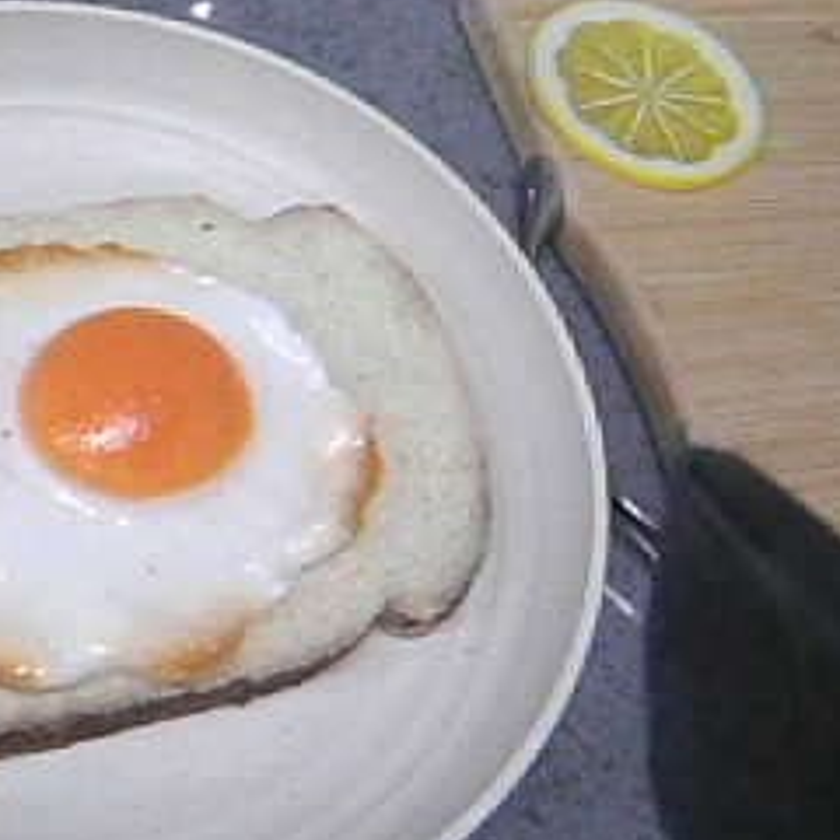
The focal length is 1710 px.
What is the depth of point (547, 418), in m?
0.34
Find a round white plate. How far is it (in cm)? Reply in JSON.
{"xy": [243, 831], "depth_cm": 28.5}
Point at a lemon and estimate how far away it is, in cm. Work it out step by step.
Position in the image: (638, 89)
Edges: (532, 43), (756, 142)
Apparent size = sqrt((756 - 532)^2 + (142 - 43)^2) = 245 px
Real size ≈ 5.8 cm
Distance from the camera = focal length * real size / apparent size = 1710 * 5.8 / 245 = 40.5 cm
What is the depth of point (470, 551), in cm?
31.7
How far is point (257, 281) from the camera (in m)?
0.34
